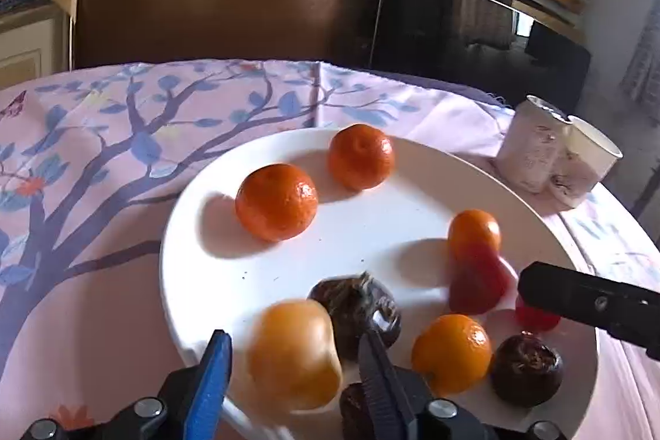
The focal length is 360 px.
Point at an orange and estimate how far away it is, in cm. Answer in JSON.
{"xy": [277, 201], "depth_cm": 18.9}
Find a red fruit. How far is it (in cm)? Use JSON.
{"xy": [532, 320], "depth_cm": 17.6}
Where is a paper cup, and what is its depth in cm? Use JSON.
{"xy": [590, 156], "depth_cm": 26.3}
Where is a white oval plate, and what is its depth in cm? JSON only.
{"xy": [219, 277], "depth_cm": 17.8}
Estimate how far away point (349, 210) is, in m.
0.240
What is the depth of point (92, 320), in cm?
16.2
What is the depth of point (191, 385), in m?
0.089
